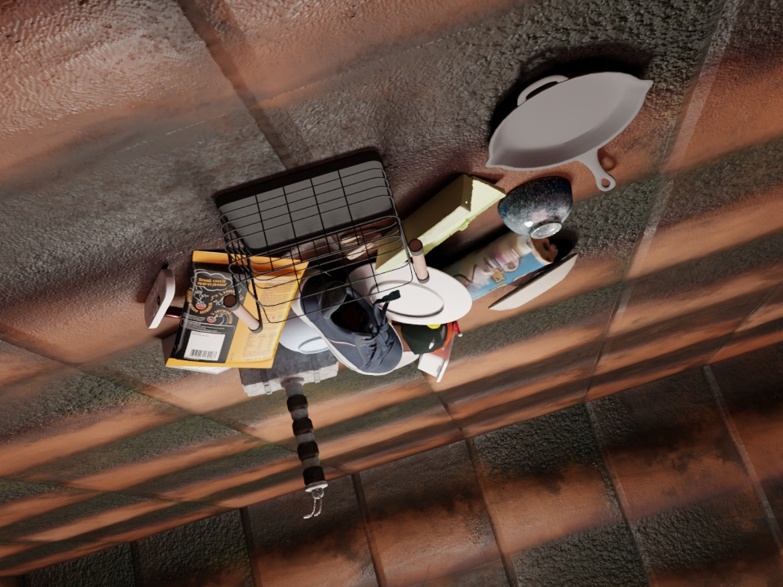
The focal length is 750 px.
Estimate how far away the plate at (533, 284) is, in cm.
135.2
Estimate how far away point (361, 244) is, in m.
1.057
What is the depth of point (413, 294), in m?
1.216
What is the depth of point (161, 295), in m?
1.038
